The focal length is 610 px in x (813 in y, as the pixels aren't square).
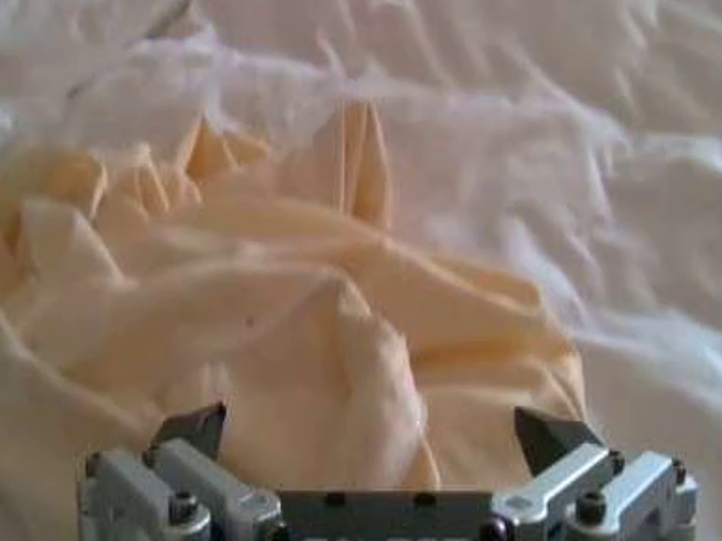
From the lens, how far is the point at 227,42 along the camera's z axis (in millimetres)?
690

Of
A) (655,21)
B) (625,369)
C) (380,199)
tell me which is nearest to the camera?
(625,369)

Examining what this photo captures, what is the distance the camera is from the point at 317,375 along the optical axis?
28.7cm

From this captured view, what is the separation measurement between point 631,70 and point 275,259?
1.179 feet

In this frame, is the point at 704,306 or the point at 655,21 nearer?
the point at 704,306

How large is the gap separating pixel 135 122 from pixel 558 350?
1.467 feet

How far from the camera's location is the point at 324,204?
0.40 meters

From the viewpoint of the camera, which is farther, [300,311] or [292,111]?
[292,111]

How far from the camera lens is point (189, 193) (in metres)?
0.40

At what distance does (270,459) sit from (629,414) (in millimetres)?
175

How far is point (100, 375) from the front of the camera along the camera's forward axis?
12.03 inches

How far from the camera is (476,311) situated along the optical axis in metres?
0.30

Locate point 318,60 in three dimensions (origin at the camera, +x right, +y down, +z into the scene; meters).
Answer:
(-0.045, -0.167, 0.635)

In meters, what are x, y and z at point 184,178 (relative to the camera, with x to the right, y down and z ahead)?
(-0.119, -0.047, 0.404)

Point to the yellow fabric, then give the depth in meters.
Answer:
[253,307], 0.306 meters

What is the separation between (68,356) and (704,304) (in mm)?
343

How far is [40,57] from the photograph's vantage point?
0.66 metres

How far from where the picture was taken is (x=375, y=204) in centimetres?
41.2
